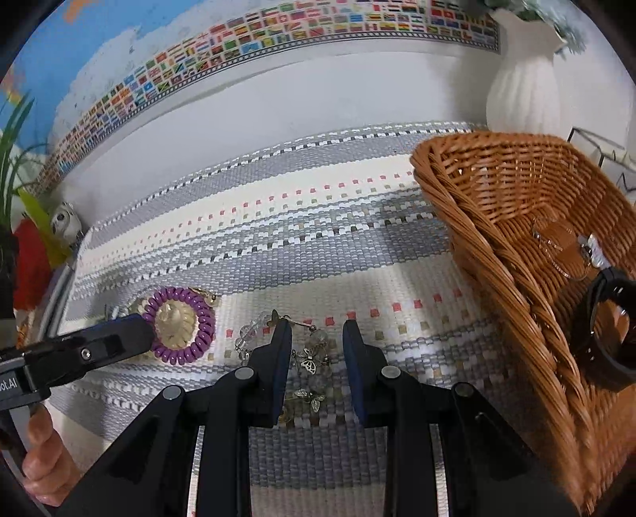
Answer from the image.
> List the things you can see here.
There are beaded bracelets, a wicker basket holding a black banded item and other jewellery, a woven mat, a white vase, a plant, a map with flags, a black gripper and part of a hand.
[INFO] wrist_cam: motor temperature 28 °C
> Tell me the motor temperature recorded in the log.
The log records a motor temperature of 28 °C.
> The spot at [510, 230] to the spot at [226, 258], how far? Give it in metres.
0.215 m.
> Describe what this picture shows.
A black two-jawed gripper reaches over a grey and white woven mat with beaded jewellery on it, next to a brown wicker container and in front of a wall map edged with flags.
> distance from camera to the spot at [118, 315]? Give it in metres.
0.174 m.
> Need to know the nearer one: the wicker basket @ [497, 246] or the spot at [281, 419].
The wicker basket @ [497, 246].
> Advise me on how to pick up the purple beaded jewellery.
Grip it gently by its beaded edge so that the beads don't get crushed or pulled loose.
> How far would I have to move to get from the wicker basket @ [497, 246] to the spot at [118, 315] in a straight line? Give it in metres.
0.280 m.
